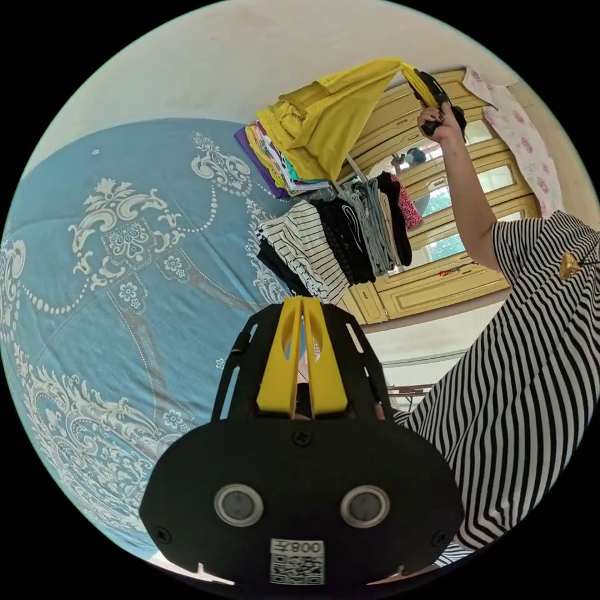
[INFO] the point at (400, 164) vs the point at (188, 174) nearer camera: The point at (188, 174)
[INFO] deeper of the point at (258, 307) and the point at (351, 390): The point at (258, 307)
[INFO] the point at (296, 259) depth (from camera): 553 millimetres
[INFO] the point at (188, 174)–the point at (400, 164) distance: 1337 millimetres
